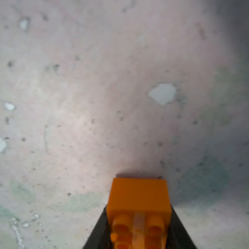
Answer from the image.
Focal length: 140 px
true distance the orange brick located at (138, 194) to pixel (5, 236)	12.9 centimetres
pixel (5, 236) z distance from camera	12.3 centimetres
the orange brick located at (138, 194) depth	7.5 centimetres
closer to viewer pixel (234, 70) vs pixel (80, 223)	pixel (234, 70)
pixel (203, 154) depth value	7.7 centimetres
